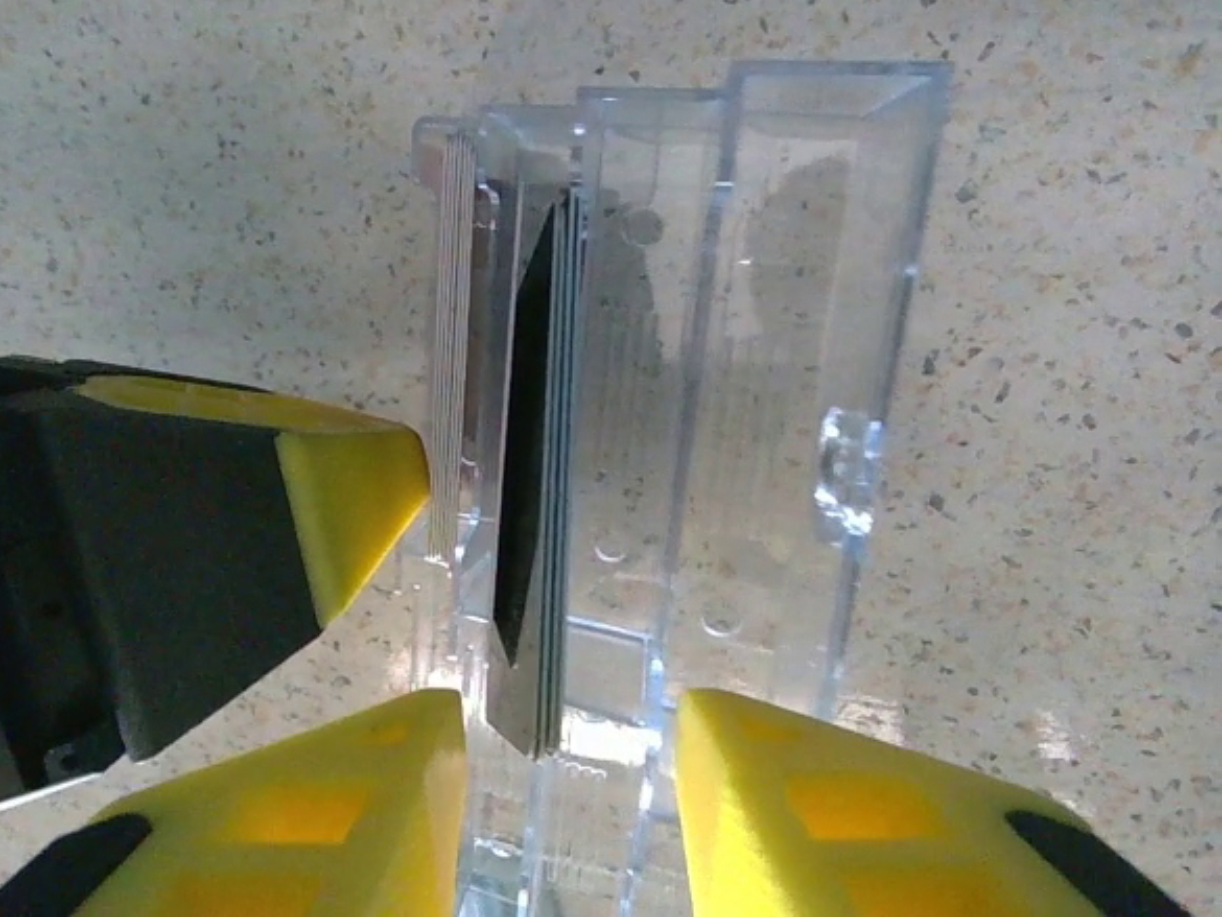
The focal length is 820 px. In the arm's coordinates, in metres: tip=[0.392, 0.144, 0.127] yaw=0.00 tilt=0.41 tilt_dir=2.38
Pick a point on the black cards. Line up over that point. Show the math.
Black cards: at (537, 500)
Going straight down, the gripper lands at: (706, 483)
Gap right in the picture ≈ -0.014 m
Gap up in the picture ≈ 0.017 m (as if seen from straight overhead; perspective puts the point's pixel below the landing spot)
Picture right, in the arm's axes = (cos(yaw), sin(yaw)) = (cos(0.00), sin(0.00)) = (1.000, 0.000)
Picture up, in the arm's axes = (-sin(yaw), cos(yaw)) = (0.000, 1.000)
Move = gap right × picture right + gap up × picture up = -0.014 × (1.000, 0.000) + 0.017 × (0.000, 1.000) = (-0.014, 0.017) m
Goal = tip + move = (0.392, 0.144) + (-0.014, 0.017) = (0.378, 0.161) m
Length of the move = √((-0.014)² + 0.017²) = 0.022 m
Already lined up (within 0.02 m)? 0.022 ≥ 0.02, so no
